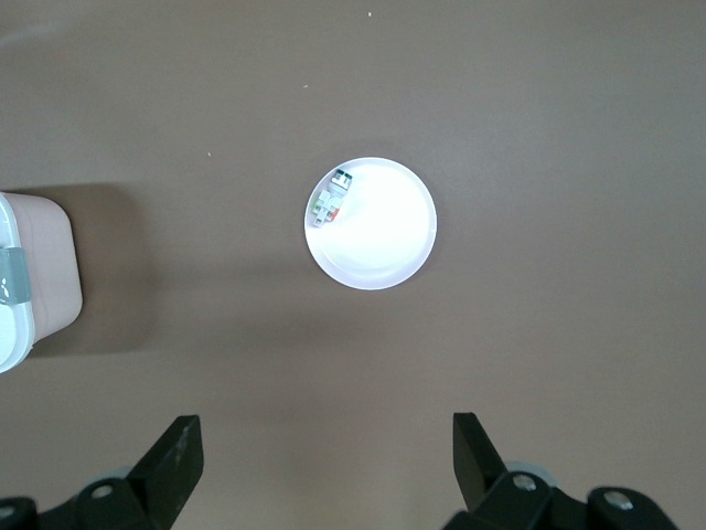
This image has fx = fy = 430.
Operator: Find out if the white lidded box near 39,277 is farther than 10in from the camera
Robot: Yes
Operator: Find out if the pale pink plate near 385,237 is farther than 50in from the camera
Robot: No
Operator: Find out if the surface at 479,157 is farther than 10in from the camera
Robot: Yes
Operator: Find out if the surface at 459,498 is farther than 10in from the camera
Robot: Yes
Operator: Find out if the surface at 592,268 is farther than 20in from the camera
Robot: Yes
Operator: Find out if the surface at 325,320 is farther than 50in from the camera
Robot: No
